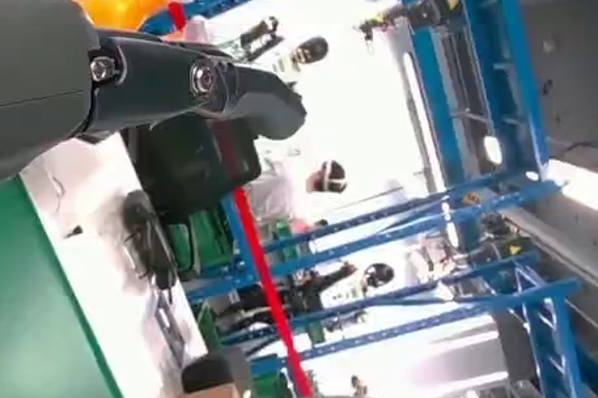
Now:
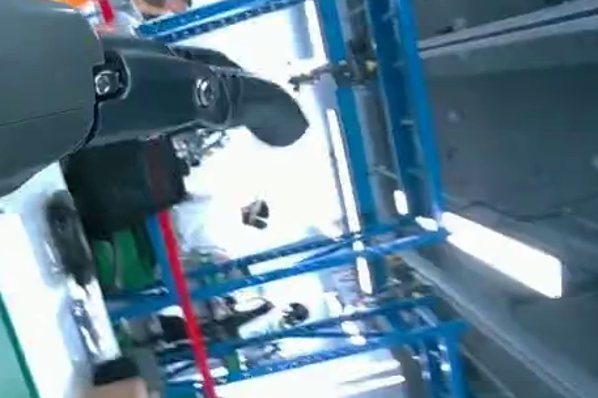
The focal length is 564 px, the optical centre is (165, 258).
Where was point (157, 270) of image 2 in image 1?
[234, 246]
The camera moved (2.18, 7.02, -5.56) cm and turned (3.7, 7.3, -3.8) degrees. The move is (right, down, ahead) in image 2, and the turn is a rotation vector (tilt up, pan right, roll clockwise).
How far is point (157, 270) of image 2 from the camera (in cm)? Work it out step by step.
Same point in image 1: (234, 246)
Lens distortion: small
With the camera's turn undone = (234, 246) rotated by (-3.7, -7.3, 3.8) degrees = (161, 285)
Parallax in y = 285 - 270 = 15 px
Pixels from centre = 285 - 258 = 27 px
Depth = (focal length · move down - pixels from centre · move ahead) / parallax = (564 · 7.02 - 27 · (-5.56)) / 15 = (3959.28 - (-150.12)) / 15 = 4109.4 / 15 = 274.0 cm
